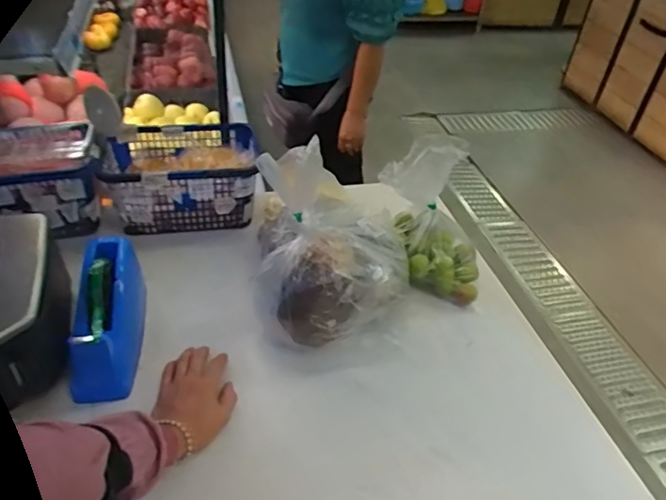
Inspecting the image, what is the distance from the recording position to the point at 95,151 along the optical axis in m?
0.91

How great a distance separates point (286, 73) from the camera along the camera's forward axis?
1.75m

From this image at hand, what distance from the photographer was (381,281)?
2.424ft

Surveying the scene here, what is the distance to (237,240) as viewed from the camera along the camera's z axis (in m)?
0.97

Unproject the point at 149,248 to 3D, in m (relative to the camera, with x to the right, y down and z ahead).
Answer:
(-0.318, -0.002, 0.929)

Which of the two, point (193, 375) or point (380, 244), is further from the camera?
point (380, 244)

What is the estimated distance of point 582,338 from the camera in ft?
6.83

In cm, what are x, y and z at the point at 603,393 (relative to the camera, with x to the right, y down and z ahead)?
(95.3, 50.5, 189.4)

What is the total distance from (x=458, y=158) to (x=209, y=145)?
495 mm

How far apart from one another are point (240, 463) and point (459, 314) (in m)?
0.41

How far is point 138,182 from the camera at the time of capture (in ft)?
2.86

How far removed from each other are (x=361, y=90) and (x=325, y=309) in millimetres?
1095

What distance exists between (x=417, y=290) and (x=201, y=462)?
0.42 meters

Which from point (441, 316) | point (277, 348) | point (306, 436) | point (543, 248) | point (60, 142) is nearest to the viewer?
point (306, 436)

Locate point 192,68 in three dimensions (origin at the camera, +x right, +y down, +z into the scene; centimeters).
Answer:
(-51.1, -66.2, 195.4)

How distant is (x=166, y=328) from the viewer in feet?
2.65

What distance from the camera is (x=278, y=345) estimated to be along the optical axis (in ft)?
2.51

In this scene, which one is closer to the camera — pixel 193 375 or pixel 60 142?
pixel 193 375

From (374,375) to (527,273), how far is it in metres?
1.82

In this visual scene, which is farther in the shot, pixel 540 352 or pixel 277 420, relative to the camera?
pixel 540 352

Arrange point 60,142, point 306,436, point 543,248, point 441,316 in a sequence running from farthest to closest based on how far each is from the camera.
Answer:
1. point 543,248
2. point 60,142
3. point 441,316
4. point 306,436

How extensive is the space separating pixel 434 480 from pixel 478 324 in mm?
274

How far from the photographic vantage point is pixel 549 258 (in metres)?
2.40
